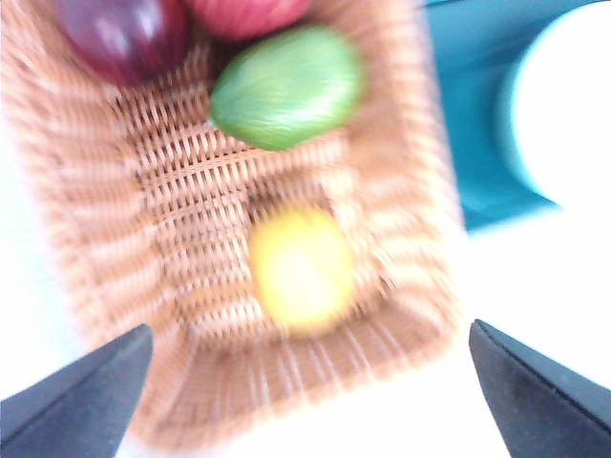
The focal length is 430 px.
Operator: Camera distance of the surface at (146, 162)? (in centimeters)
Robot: 26.7 centimeters.
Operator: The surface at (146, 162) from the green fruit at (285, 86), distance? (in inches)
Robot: 4.1 inches.
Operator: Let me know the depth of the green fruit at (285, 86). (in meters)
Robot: 0.223 meters.
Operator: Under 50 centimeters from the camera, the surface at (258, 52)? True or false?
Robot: True.
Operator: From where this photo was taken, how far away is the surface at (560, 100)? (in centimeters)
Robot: 25.8 centimeters.
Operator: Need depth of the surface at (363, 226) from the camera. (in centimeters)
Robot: 28.5 centimeters.
